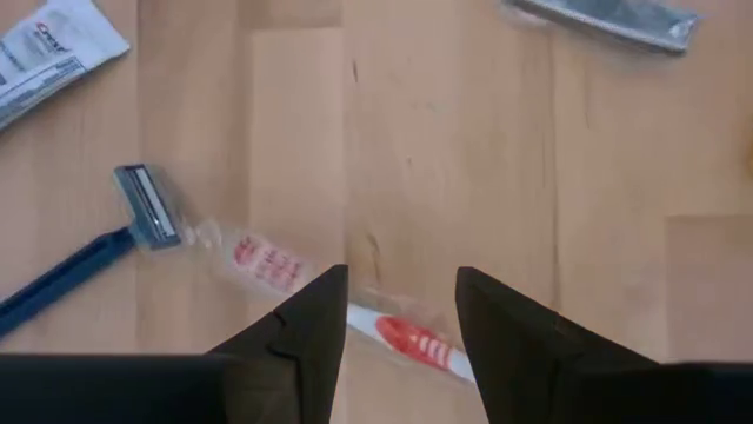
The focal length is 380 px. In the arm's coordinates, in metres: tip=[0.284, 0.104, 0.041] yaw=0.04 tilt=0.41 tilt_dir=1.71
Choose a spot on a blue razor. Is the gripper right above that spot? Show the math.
Blue razor: at (153, 231)
Where the gripper would land: (404, 263)
Offset right in the image: about -0.098 m
Offset up in the image: about 0.013 m
Image right, in the arm's axes = (cos(yaw), sin(yaw)) = (cos(0.04), sin(0.04)) = (0.999, 0.040)
Image up, in the arm's axes = (-sin(yaw), cos(yaw)) = (-0.040, 0.999)
Move = offset right * image right + offset up * image up = -0.098 * (0.999, 0.040) + 0.013 * (-0.040, 0.999) = (-0.098, 0.009) m
Target = tip + move = (0.284, 0.104) + (-0.098, 0.009) = (0.186, 0.113) m
Length of the move = sqrt((-0.098)^2 + 0.009^2) = 0.098 m
Lined up (within 0.02 m)? 0.098 >= 0.02, so no
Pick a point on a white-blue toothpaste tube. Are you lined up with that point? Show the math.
White-blue toothpaste tube: at (64, 40)
Where the gripper would land: (404, 263)
Offset right in the image: about -0.146 m
Offset up in the image: about 0.095 m
Image right, in the arm's axes = (cos(yaw), sin(yaw)) = (cos(0.04), sin(0.04)) = (0.999, 0.040)
Image up, in the arm's axes = (-sin(yaw), cos(yaw)) = (-0.040, 0.999)
Move = offset right * image right + offset up * image up = -0.146 * (0.999, 0.040) + 0.095 * (-0.040, 0.999) = (-0.150, 0.089) m
Target = tip + move = (0.284, 0.104) + (-0.150, 0.089) = (0.134, 0.193) m
Length of the move = sqrt((-0.150)^2 + 0.089^2) = 0.174 m
Lined up (within 0.02 m)? 0.174 >= 0.02, so no
